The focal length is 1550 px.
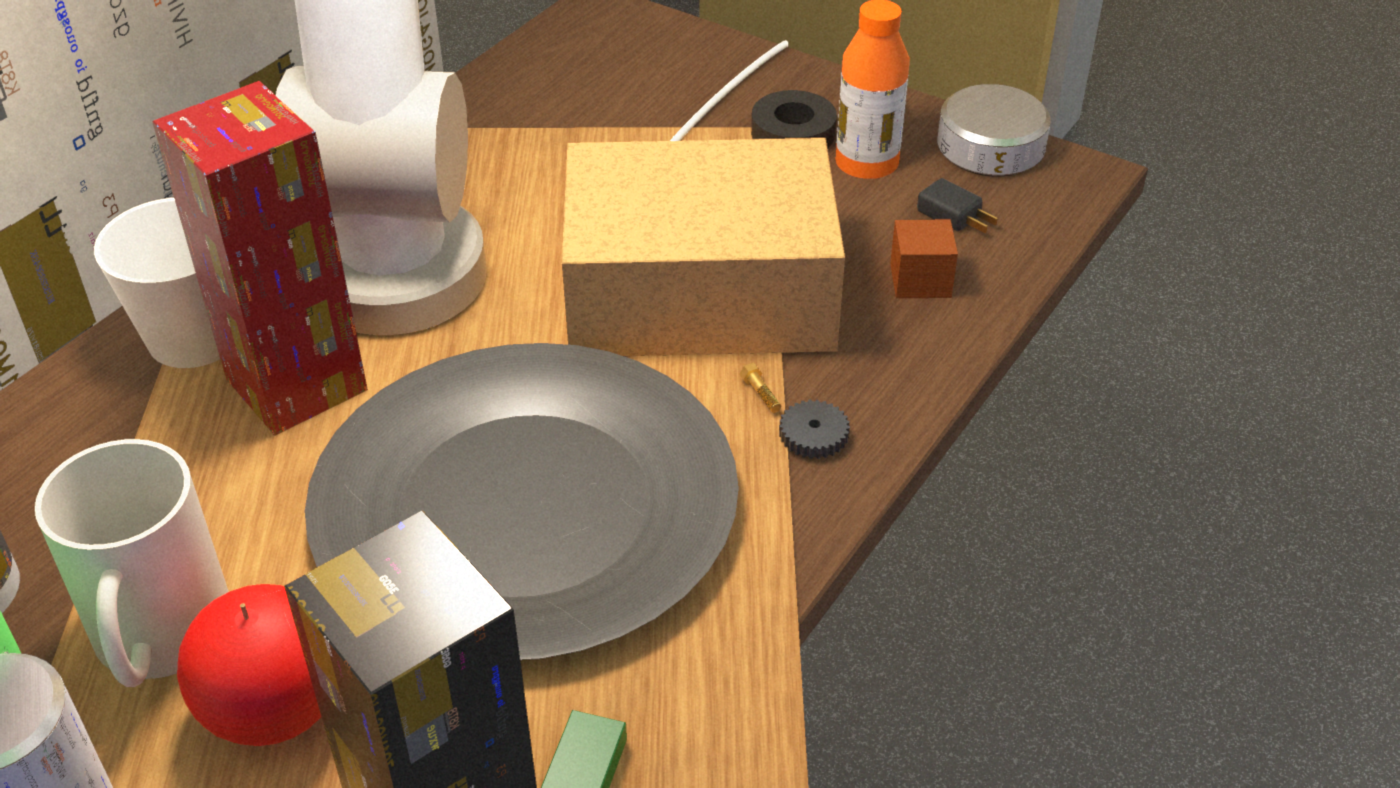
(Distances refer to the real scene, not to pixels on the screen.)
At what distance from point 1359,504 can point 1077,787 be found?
0.554 m

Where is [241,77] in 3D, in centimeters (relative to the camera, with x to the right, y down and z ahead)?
(-41.3, -28.5, 139.7)

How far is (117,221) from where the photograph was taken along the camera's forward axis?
102.2cm

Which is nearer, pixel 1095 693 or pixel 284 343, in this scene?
pixel 284 343

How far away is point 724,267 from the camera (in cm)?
100.1

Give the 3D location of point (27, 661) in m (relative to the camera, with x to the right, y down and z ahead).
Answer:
(-0.311, 0.124, 0.717)

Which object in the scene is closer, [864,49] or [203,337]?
[203,337]

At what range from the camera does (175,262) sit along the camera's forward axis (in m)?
1.062

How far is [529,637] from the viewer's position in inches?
33.91

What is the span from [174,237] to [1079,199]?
0.661 meters

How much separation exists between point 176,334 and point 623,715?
1.340ft

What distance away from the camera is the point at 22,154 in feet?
4.027

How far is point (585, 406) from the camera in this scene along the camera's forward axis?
1005mm

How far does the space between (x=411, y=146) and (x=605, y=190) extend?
13.8cm

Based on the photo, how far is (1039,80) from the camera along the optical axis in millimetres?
2246

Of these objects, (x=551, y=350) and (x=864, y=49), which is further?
(x=864, y=49)

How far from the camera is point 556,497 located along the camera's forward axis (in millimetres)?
952
